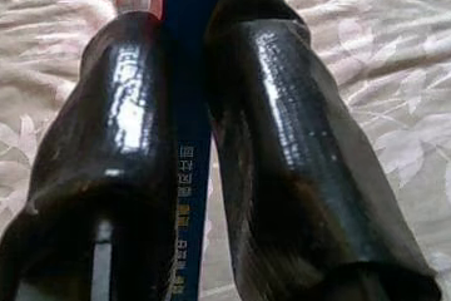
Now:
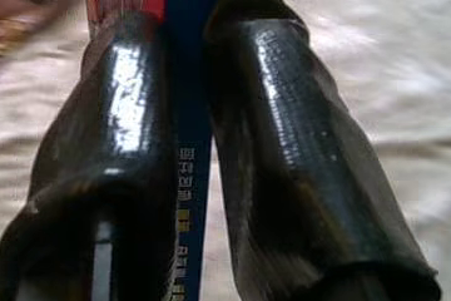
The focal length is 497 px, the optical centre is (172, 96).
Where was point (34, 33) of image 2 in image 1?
out of view
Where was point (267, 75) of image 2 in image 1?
moved
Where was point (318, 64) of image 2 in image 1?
on the gripper
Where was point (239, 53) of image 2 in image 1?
on the gripper
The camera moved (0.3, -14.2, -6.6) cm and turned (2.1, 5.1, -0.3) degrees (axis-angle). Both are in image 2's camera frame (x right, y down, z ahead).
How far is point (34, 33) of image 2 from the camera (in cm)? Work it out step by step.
In image 1: out of view, so can't triangulate
Depth by eye ~ 66.0 cm
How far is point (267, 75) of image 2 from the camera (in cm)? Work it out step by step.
In image 1: it moved, so can't triangulate
Depth by eye ~ 6.6 cm
